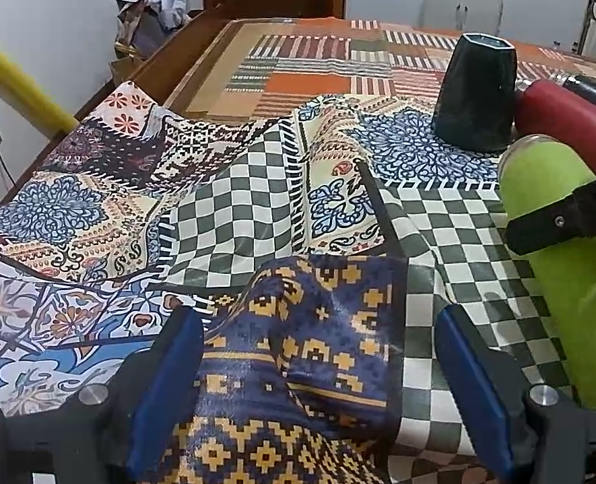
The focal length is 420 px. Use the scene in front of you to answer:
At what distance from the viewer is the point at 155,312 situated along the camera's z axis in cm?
22.8

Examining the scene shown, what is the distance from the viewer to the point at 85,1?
1.23 m

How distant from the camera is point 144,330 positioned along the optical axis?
0.698 ft

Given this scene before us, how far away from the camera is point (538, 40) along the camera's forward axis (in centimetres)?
185.8

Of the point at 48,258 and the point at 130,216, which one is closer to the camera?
the point at 48,258

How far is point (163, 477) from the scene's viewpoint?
10.1cm

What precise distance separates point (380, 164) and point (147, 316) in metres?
0.19

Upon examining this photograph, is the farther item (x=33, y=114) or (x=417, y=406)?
(x=33, y=114)

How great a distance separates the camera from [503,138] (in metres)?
0.31

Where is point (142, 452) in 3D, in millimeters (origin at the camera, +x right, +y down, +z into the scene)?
(-29, 39, 66)

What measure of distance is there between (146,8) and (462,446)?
1856mm

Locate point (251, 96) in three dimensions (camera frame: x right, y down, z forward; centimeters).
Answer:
(-9.6, -29.0, 79.4)

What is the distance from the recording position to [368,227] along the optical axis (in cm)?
22.7

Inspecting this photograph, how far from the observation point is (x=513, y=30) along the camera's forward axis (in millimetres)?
1850

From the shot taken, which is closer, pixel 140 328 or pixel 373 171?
pixel 140 328

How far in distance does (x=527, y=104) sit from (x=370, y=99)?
0.15m

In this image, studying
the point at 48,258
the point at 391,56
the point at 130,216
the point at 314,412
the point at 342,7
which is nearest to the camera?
the point at 314,412

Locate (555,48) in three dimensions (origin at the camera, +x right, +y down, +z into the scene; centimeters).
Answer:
(149.0, -109.7, 186.0)

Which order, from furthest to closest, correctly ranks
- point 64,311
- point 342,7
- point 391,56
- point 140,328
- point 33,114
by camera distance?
point 342,7 > point 33,114 > point 391,56 > point 64,311 > point 140,328

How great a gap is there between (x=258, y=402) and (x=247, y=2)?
2.82m

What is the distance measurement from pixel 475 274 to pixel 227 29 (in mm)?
1198

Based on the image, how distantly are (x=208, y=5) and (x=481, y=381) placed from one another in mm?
2919

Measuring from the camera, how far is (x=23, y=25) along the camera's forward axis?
920 mm
